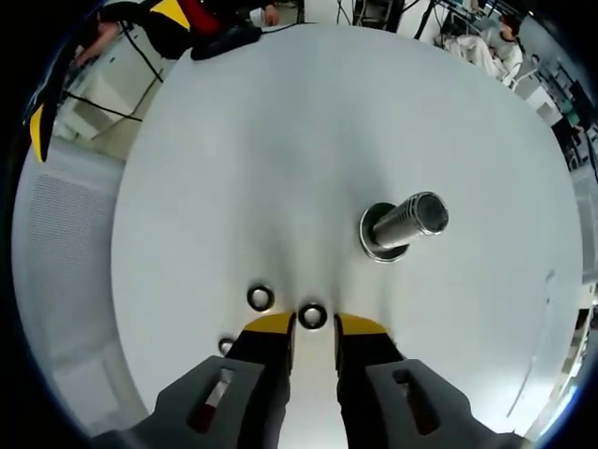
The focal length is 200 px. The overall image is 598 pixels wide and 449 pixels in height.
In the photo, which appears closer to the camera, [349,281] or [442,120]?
[349,281]

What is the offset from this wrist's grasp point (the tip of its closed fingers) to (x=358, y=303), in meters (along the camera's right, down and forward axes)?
(0.031, -0.011, -0.001)

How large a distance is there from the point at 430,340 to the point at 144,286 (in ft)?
0.812

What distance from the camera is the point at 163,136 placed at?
0.156 m

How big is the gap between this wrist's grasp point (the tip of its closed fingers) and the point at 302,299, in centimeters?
1.6

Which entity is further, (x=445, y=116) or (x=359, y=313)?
(x=445, y=116)

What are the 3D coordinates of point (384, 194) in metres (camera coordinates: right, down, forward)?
(0.058, -0.026, 0.138)

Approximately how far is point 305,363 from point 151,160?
23.3 centimetres

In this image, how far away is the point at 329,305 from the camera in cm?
12.5

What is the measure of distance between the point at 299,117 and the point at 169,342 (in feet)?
0.745

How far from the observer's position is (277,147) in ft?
0.482

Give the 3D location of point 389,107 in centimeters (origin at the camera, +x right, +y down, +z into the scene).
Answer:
(8.1, -11.8, 15.4)

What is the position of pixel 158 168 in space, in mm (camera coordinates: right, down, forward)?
(-145, -59, 148)

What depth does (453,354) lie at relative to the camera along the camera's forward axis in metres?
0.112

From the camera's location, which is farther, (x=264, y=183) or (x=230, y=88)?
(x=230, y=88)

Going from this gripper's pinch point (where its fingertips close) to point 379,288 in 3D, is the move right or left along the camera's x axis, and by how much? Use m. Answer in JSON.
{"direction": "right", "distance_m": 0.047}

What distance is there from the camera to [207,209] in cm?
13.9

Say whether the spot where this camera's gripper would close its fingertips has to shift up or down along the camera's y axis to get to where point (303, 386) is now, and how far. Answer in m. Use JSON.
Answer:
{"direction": "down", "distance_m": 0.056}

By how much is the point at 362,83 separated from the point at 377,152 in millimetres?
92

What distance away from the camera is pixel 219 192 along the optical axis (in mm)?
141

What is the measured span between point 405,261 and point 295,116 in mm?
147

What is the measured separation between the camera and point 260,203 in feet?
0.454

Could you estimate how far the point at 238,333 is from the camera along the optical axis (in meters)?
0.122

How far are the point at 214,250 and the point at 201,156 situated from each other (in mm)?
84

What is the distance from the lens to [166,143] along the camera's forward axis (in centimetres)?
15.3
